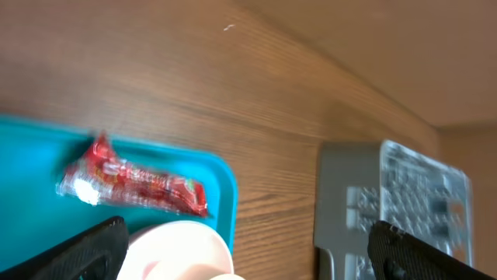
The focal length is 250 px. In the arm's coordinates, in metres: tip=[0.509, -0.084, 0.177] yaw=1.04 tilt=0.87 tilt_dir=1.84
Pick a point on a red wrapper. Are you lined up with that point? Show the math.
Red wrapper: pixel (104, 179)
Where the gripper would land if lowered straight down: (130, 197)
Error right in the image: about -0.022 m
Error up in the image: about 0.016 m
Image right, in the arm's axes = (cos(yaw), sin(yaw)) = (cos(1.04), sin(1.04)) = (0.506, 0.862)
Image up, in the arm's axes = (-sin(yaw), cos(yaw)) = (-0.862, 0.506)
Move = error right * image right + error up * image up = -0.022 * (0.506, 0.862) + 0.016 * (-0.862, 0.506) = (-0.025, -0.011) m
Goal = tip + move = (0.509, -0.084) + (-0.025, -0.011) = (0.484, -0.095) m
Distance to move = sqrt((-0.025)^2 + (-0.011)^2) = 0.027 m
Lined up (within 0.02 m)? 0.027 >= 0.02, so no
